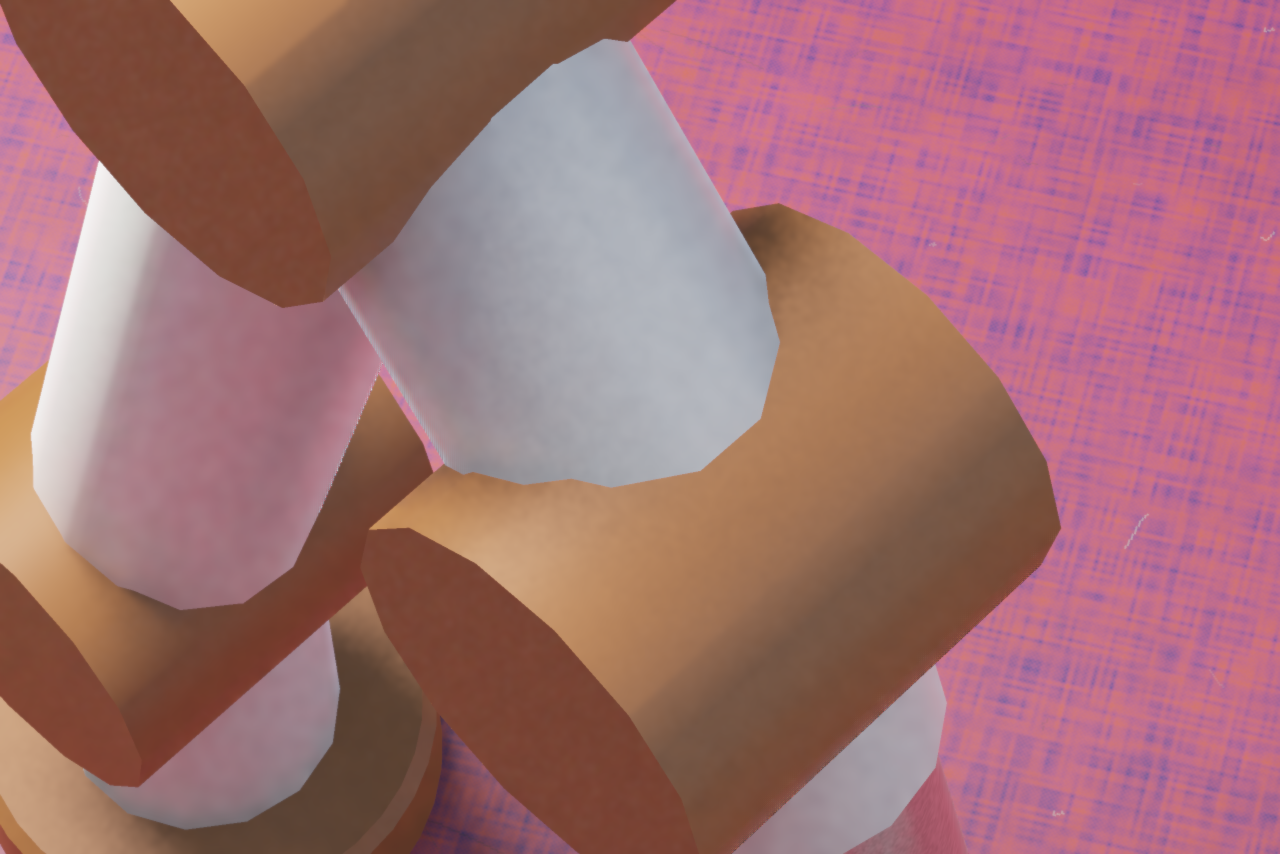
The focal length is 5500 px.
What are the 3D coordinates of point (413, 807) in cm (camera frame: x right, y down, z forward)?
(-6.7, 11.3, 163.0)

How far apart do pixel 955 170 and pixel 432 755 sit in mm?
277

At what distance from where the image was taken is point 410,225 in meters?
1.151

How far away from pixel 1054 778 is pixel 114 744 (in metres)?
0.308

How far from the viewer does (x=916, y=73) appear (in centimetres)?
179.0

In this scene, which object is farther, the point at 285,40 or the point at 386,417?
the point at 386,417

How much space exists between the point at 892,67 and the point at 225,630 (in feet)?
1.288

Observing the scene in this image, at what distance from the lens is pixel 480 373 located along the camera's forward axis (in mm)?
1166

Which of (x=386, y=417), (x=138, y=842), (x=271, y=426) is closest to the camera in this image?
(x=271, y=426)

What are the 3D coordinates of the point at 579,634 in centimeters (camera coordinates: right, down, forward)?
(-1.3, 4.4, 115.7)

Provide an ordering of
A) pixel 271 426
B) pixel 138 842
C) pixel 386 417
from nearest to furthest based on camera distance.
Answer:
pixel 271 426, pixel 386 417, pixel 138 842

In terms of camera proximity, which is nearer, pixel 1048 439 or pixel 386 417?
pixel 386 417

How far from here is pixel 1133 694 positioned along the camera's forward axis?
1.672m

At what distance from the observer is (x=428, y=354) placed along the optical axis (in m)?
1.170

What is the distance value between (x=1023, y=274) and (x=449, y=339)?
60.9 cm

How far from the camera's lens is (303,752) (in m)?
1.612

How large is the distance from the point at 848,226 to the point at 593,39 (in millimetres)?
611

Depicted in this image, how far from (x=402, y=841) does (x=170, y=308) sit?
384 mm

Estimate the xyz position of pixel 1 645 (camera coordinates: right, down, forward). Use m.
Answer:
(-0.177, 0.061, 1.529)

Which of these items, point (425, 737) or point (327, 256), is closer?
point (327, 256)

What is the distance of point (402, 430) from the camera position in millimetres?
1516

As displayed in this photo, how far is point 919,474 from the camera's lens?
1.188 metres

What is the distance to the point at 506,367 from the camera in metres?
1.164
